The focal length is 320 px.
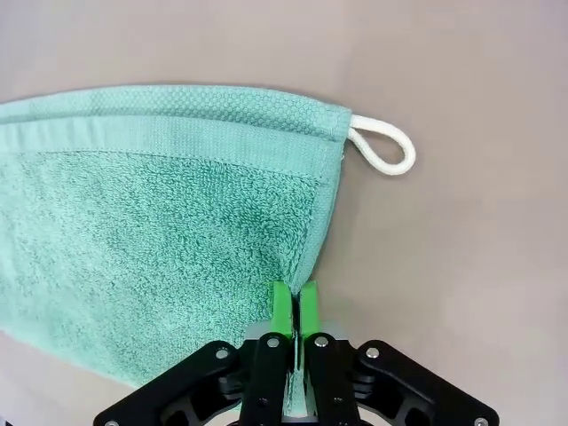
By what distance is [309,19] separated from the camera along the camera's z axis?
4.58 inches

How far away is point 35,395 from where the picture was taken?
0.247 metres

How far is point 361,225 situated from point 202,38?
111mm

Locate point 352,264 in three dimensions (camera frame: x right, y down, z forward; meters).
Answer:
(0.032, 0.021, 0.150)

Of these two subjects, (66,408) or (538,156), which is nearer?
(538,156)

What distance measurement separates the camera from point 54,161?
0.136 m

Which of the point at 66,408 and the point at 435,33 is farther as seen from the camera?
the point at 66,408

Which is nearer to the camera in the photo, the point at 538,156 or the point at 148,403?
the point at 148,403

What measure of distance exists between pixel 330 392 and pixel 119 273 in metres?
0.123

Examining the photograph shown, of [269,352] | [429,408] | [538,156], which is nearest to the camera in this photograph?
[429,408]

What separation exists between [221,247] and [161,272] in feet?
0.115

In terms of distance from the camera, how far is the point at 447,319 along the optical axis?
0.508 feet

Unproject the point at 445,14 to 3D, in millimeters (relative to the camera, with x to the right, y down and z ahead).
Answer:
(70, -91, 108)

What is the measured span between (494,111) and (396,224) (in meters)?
0.072

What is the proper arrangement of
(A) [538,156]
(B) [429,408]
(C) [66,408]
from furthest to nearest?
(C) [66,408], (A) [538,156], (B) [429,408]

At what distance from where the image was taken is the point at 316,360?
0.095 meters

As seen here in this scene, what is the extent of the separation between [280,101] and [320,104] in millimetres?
16

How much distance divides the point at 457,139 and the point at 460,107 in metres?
0.015

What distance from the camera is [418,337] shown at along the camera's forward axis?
16.0cm

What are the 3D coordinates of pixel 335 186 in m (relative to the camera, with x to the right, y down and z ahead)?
(0.021, -0.014, 0.132)

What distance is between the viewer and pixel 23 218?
0.148 m

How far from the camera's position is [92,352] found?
0.166 metres

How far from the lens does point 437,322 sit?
0.156m
